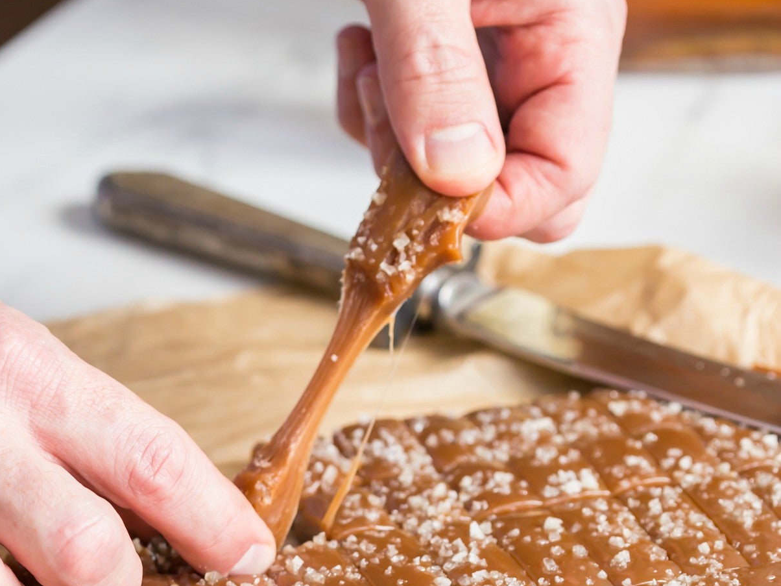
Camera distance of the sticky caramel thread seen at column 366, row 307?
The sticky caramel thread seen at column 366, row 307 sits about 0.473 m away.
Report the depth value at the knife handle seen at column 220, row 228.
The depth is 0.603 m.
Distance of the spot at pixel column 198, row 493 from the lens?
Close to 0.446 m.
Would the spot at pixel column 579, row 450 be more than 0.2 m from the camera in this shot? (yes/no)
yes
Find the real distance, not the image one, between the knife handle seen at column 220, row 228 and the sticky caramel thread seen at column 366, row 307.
The distance is about 0.137 m.
